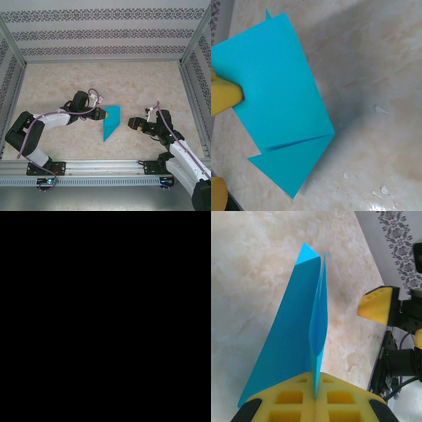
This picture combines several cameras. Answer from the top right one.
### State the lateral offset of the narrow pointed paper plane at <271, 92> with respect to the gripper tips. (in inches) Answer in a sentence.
Measured left/right from the fingertips, the narrow pointed paper plane at <271, 92> sits 1.8 inches left.

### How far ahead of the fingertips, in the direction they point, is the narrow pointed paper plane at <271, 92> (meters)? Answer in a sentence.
The along-axis distance from the fingertips to the narrow pointed paper plane at <271, 92> works out to 0.093 meters.

